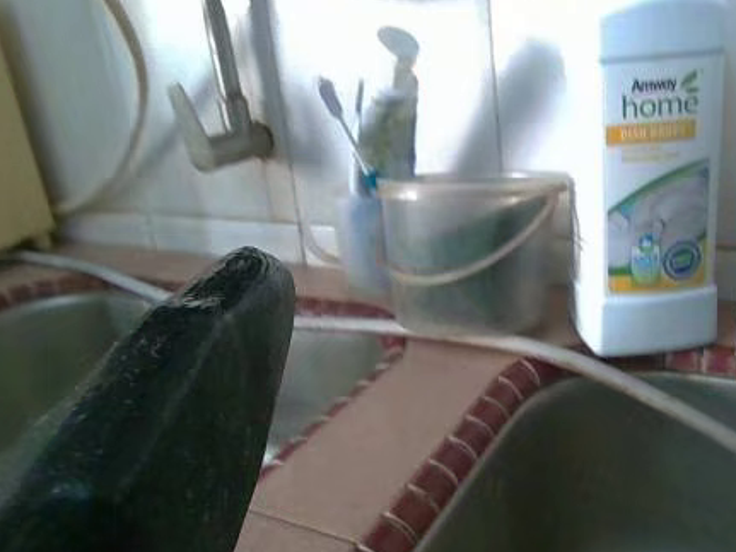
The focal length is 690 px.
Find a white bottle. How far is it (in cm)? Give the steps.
Pixel: (649, 166)
Endpoints: (584, 132), (719, 136)
Span in the image = √((719 − 584)² + (136 − 132)²) = 135 px
Real span ≈ 6.8 cm
Distance from the camera = focal length × real span / span in the image = 690 × 6.8 / 135 = 34.8 cm
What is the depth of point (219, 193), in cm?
62.5
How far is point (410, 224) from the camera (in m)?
0.402
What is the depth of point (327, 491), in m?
0.300
